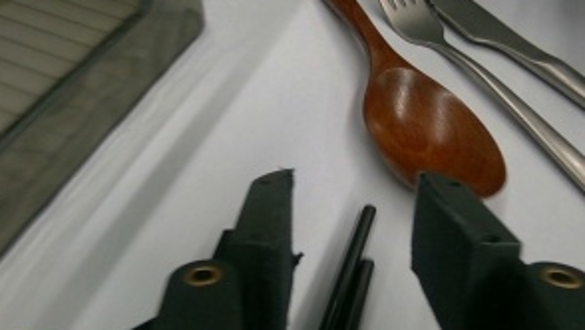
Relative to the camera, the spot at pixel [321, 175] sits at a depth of fifteen centimetres.
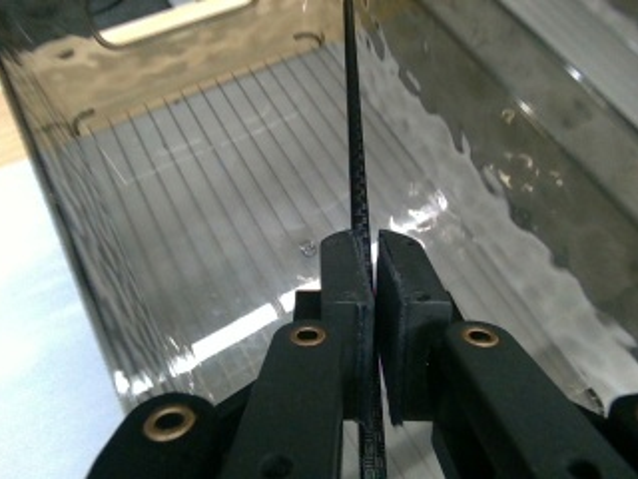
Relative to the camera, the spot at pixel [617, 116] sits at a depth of twenty-five centimetres.
